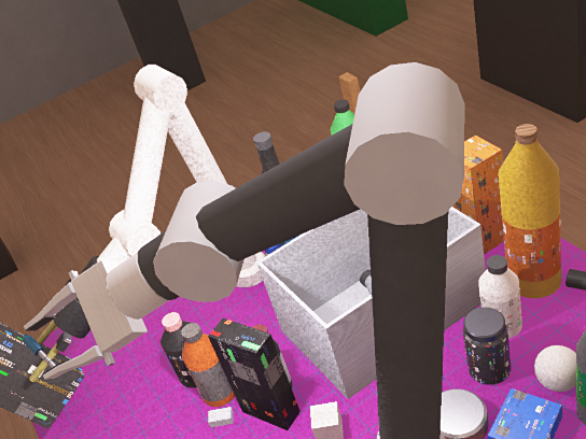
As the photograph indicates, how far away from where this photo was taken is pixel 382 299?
71.0cm

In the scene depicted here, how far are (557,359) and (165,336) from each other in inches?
23.85

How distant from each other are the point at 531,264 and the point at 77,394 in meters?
0.811

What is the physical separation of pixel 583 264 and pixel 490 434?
15.44 inches

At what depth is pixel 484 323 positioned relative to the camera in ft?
3.693

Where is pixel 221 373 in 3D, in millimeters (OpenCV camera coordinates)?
(-115, 247, 1232)

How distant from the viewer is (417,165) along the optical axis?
57.5 centimetres

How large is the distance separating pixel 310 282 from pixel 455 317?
0.823 ft

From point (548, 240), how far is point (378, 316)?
572 millimetres

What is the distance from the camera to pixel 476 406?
1.116 m

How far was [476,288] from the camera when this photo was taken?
1.276 meters

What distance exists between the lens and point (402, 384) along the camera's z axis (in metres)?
0.779

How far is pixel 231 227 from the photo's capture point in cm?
75.1

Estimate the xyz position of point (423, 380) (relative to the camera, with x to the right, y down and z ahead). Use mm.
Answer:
(131, 161, 775)

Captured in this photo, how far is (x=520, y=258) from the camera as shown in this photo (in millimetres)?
1240

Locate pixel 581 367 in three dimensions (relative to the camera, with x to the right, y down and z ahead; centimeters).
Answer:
(38.0, 19.5, 102.3)

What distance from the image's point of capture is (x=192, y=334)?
1.187m
